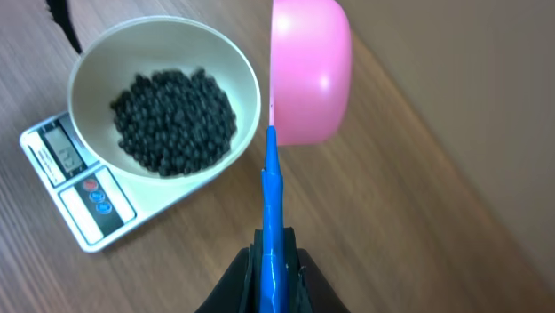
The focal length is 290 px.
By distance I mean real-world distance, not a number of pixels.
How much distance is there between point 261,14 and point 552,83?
0.368 meters

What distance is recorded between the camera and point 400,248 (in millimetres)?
387

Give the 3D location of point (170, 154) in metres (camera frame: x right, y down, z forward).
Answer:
(-0.110, -0.002, 0.294)

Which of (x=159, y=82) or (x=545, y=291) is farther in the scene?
(x=545, y=291)

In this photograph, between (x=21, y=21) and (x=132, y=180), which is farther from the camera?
(x=21, y=21)

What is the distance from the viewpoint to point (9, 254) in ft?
0.938

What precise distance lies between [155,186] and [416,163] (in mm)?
361

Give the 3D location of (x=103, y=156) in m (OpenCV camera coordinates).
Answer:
(-0.147, 0.000, 0.241)

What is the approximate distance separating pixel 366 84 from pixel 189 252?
13.58 inches

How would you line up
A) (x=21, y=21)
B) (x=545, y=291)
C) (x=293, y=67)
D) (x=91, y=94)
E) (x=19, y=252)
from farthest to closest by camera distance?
1. (x=545, y=291)
2. (x=21, y=21)
3. (x=19, y=252)
4. (x=91, y=94)
5. (x=293, y=67)

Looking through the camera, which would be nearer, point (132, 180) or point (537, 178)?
point (132, 180)

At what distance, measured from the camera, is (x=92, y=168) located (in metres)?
0.305

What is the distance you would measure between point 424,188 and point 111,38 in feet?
1.419

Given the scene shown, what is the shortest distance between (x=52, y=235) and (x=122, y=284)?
0.090 metres

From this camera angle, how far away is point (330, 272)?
357mm

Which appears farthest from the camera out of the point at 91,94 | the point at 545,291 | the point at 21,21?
the point at 545,291

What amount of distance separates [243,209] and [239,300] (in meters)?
0.294

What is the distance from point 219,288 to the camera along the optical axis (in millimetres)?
65

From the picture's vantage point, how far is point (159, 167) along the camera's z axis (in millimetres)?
295

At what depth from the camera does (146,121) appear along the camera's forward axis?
0.294 metres

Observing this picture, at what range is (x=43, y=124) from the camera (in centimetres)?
30.7

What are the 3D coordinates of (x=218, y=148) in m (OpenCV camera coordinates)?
(-0.063, -0.008, 0.307)

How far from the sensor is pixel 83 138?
0.775ft
